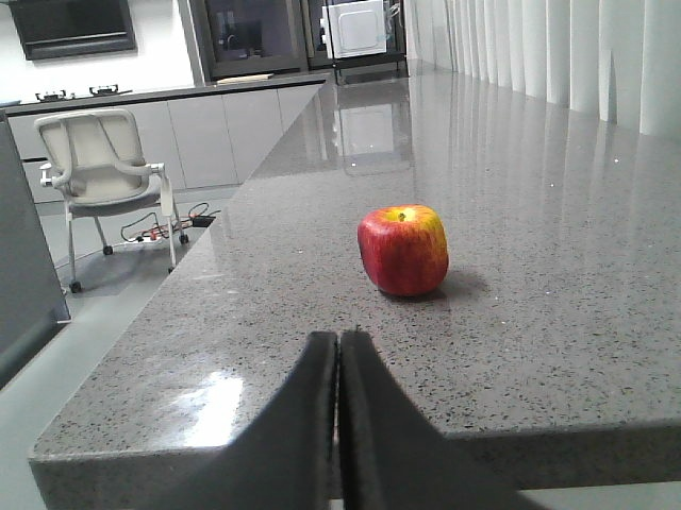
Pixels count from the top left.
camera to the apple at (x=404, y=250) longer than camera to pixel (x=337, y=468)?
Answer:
yep
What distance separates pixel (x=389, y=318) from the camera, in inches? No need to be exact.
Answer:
15in
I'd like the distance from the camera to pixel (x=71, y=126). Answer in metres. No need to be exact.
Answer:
2.42m
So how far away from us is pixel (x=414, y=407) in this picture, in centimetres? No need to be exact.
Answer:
9cm
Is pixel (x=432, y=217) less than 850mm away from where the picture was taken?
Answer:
yep
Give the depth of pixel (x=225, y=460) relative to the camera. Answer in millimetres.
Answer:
70mm
